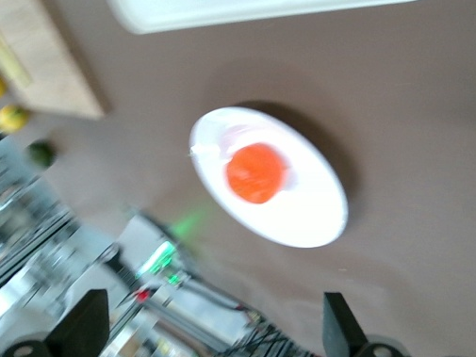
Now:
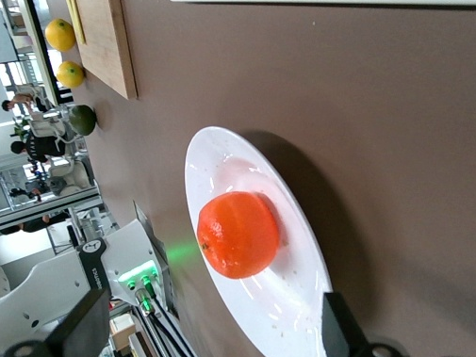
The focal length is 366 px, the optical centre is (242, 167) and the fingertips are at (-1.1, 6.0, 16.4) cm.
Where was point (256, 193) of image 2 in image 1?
[257, 142]
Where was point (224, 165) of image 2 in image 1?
[225, 134]
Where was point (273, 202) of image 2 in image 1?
[272, 143]
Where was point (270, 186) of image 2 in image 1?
[267, 134]
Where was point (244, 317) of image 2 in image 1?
[275, 228]
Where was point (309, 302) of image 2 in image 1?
[322, 191]
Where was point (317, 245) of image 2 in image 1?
[317, 152]
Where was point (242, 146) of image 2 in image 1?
[240, 114]
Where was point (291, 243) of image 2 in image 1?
[293, 164]
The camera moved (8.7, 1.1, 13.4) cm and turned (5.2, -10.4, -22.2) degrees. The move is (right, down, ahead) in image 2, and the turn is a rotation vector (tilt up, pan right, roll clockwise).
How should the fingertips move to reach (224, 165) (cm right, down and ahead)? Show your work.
Match in image 1: (225, 134)
Lens distortion: small
Without the rotation = (225, 134) rotated by (-5.2, 10.4, 22.2) degrees = (298, 175)
Shift in x = 298 - 224 = 74 px
Pixels from centre = 298 - 242 = 56 px
Depth = (focal length × move right - pixels from centre × move ahead) / shift = (366 × 8.7 - 56 × 13.4) / 74 = (3184.2 - 750.4) / 74 = 2433.8 / 74 = 32.9 cm
Right of the camera = (x - centre x) × depth / focal length = (224 - 242) × 32.9 / 366 = -1.6 cm
Down from the camera = (y - centre y) × depth / focal length = (165 - 167) × 32.9 / 366 = -0.2 cm
Offset = (right, down, depth) - fingertips = (-1.6, -0.2, 32.9) - (-1.1, 6.0, 16.4) = (-0.5, -6.2, 16.5) cm
Is that point where the fingertips would close? no
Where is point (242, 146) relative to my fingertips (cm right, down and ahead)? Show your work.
Match in image 1: (240, 114)
Lens distortion: small
Without the rotation = (240, 114) rotated by (-5.2, 10.4, 22.2) degrees = (319, 162)
Shift in x = 319 - 242 = 77 px
Pixels from centre = 319 - 242 = 77 px
Depth = (focal length × move right - pixels from centre × move ahead) / shift = (366 × 8.7 - 77 × 13.4) / 77 = (3184.2 - 1031.8) / 77 = 2152.4 / 77 = 28.0 cm
Right of the camera = (x - centre x) × depth / focal length = (242 - 242) × 28.0 / 366 = 0.0 cm
Down from the camera = (y - centre y) × depth / focal length = (146 - 167) × 28.0 / 366 = -1.6 cm
Offset = (right, down, depth) - fingertips = (0.0, -1.6, 28.0) - (-1.1, 6.0, 16.4) = (1.1, -7.6, 11.6) cm
Is that point where the fingertips would close? no
